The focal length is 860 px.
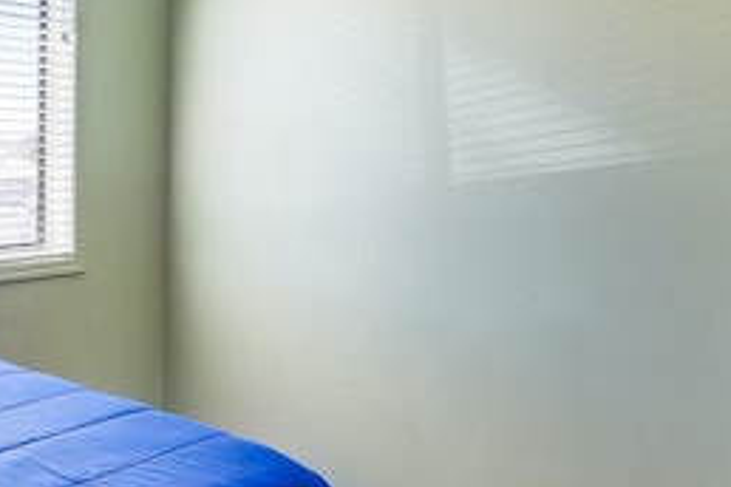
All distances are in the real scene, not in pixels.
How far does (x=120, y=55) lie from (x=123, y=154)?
0.42 metres

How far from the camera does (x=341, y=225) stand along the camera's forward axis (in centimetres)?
332

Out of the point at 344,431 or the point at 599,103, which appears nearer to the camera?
the point at 599,103

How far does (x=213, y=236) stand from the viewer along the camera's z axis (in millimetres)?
3634

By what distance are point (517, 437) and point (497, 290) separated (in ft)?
1.55

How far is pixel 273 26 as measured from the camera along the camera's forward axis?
3.39 metres

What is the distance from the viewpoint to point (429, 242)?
314 centimetres

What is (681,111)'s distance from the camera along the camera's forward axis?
2701 mm

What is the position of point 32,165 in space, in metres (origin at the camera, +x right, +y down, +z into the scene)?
(-1.30, -0.30, 3.20)

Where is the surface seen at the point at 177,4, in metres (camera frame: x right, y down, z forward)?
(-0.82, -1.05, 3.64)

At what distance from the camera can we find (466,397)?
3.12 m

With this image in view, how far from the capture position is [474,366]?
3.09 metres

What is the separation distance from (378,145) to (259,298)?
2.69 ft

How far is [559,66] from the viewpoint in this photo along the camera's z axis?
2.86 m

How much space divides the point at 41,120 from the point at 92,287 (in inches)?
28.2

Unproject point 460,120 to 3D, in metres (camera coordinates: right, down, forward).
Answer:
(0.29, -0.42, 3.03)

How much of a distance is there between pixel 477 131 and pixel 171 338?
164 centimetres

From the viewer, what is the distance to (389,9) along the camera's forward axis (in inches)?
123

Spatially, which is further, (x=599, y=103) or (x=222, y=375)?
(x=222, y=375)

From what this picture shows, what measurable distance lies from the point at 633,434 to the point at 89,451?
1.67m
